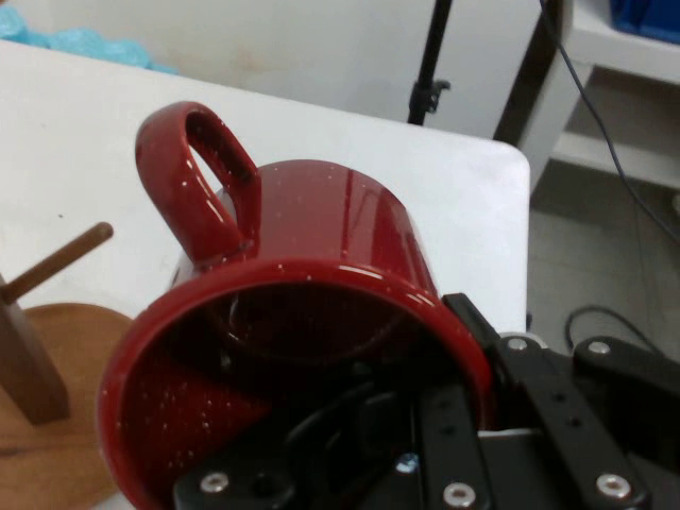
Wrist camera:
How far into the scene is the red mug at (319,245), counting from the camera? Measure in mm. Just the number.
136
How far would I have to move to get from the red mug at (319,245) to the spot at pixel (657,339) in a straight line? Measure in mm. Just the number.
1457
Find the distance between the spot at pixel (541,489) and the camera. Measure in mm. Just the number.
102
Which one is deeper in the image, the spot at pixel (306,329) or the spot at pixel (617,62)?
spot at pixel (617,62)
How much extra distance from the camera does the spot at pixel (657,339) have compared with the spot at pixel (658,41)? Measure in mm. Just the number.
431
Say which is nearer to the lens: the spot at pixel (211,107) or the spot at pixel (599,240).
spot at pixel (211,107)
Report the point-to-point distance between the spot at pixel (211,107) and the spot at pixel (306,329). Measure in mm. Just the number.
437
